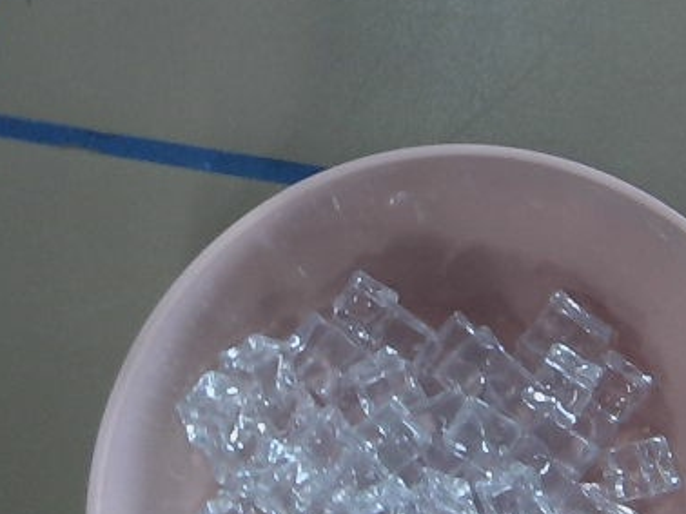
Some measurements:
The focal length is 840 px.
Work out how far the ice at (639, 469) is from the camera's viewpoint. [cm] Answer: about 28.5 centimeters
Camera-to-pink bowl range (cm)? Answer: about 28.0 centimeters
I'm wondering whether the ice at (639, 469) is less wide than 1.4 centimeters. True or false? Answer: false
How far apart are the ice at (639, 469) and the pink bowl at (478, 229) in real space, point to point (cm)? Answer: about 9.9 centimeters
